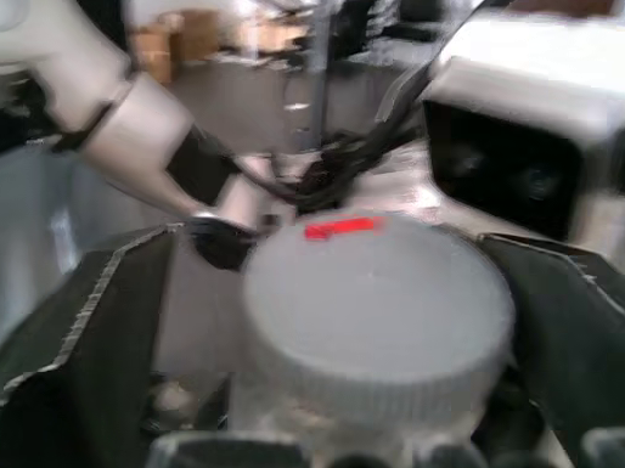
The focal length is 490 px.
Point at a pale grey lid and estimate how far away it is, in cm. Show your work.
Position in the image: (381, 325)
Edge pixels: (245, 314), (511, 320)
Size in pixels = √((511 − 245)² + (320 − 314)²) = 266 px
Actual size ≈ 4.8 cm
Depth = focal length × actual size ÷ size in pixels = 490 × 4.8 ÷ 266 = 8.8 cm
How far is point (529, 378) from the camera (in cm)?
8.4
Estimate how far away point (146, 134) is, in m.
0.262
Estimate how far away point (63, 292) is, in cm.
6.9
